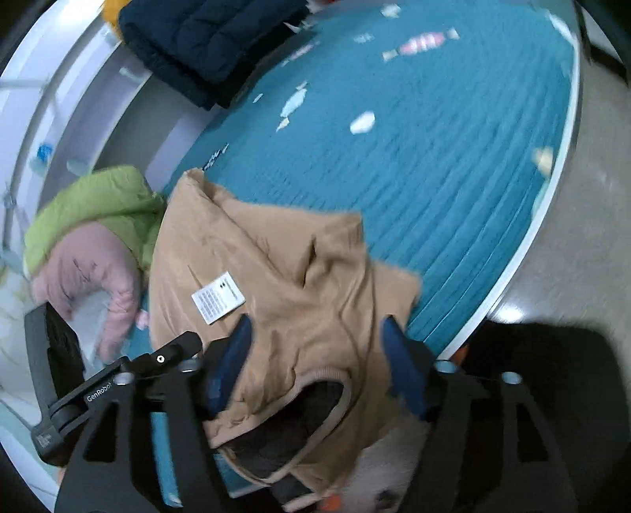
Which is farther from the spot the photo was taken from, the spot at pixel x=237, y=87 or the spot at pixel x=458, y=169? the spot at pixel x=237, y=87
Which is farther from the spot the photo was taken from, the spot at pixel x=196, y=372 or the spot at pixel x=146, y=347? the spot at pixel x=146, y=347
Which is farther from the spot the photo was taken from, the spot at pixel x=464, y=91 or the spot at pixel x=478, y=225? the spot at pixel x=464, y=91
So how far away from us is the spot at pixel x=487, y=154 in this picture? 172 mm
